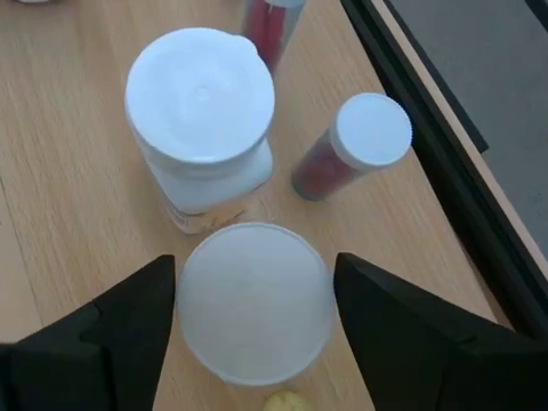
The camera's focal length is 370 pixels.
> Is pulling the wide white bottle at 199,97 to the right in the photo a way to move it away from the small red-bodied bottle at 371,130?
No
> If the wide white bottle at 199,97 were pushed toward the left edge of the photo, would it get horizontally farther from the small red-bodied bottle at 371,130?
Yes
